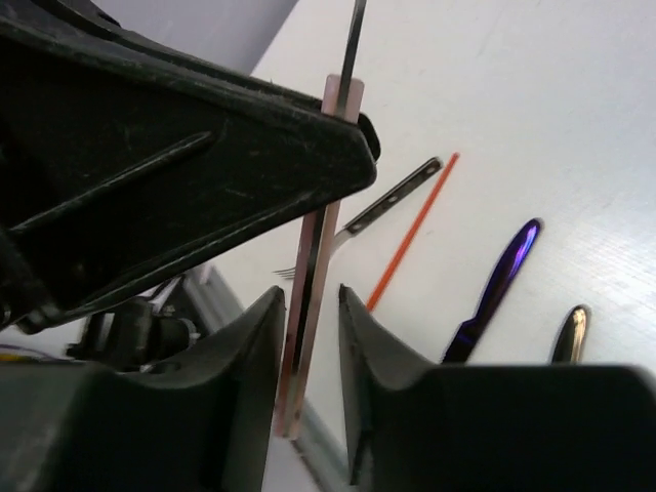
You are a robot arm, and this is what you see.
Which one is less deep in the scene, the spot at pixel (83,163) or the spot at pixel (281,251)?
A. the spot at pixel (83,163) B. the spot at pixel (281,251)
A

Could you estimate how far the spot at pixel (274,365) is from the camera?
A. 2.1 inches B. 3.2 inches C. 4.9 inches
C

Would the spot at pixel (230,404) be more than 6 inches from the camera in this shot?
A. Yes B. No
B

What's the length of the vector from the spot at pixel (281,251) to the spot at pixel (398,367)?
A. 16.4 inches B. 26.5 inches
A

